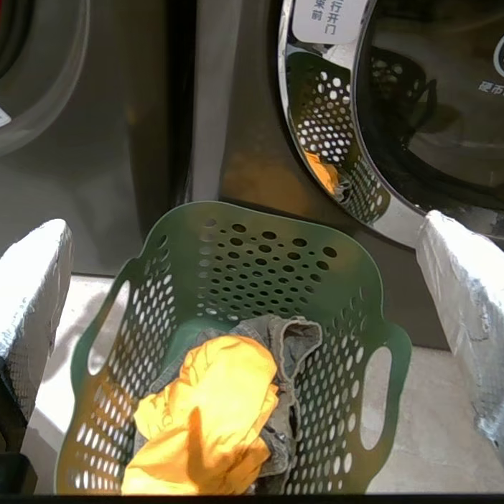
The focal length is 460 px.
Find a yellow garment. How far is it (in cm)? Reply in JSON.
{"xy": [201, 420], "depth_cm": 63.3}
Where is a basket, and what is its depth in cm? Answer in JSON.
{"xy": [232, 264], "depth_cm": 71.8}
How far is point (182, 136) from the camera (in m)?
0.603
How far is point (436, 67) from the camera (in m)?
0.408
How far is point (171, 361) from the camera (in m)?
0.798
